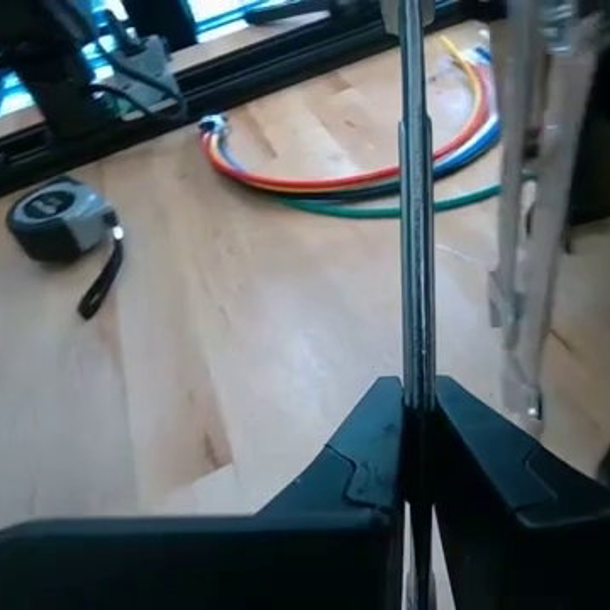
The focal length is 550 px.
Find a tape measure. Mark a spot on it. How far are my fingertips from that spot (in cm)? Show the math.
Where the fingertips would meet: pixel (417, 400), depth ~ 10.9 cm
Tape measure: pixel (61, 219), depth ~ 34.9 cm
Forward = object depth - fingertip depth = 34.9 - 10.9 = 24.0 cm
Right of the fingertips ~ -20.4 cm
Down from the fingertips ~ -7.4 cm
Total distance = sqrt(forward**2 + right**2 + down**2) = sqrt(24.0**2 + (-20.4)**2 + (-7.4)**2) = 32.4 cm
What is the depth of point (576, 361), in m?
0.241
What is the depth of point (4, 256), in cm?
39.1
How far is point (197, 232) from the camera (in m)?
0.362
